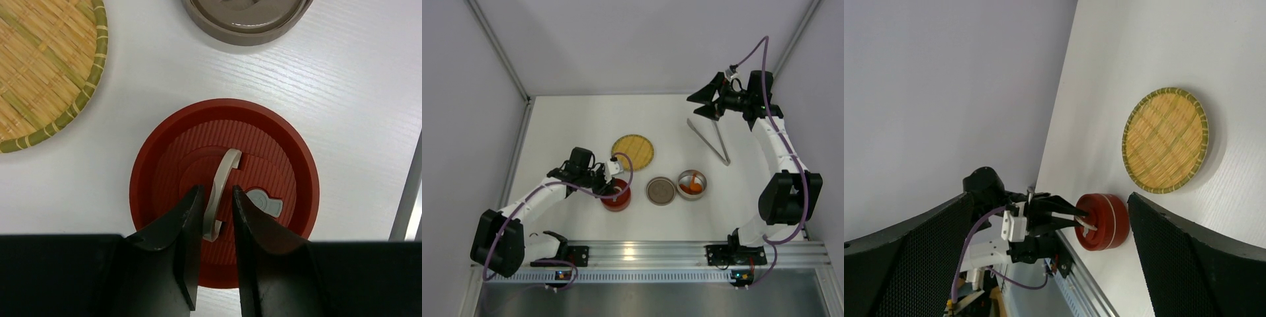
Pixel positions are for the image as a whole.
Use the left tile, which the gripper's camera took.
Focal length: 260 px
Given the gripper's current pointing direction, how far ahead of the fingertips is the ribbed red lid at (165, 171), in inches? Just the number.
0.6
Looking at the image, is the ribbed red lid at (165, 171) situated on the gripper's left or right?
left
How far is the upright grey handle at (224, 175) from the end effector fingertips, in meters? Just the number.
0.013
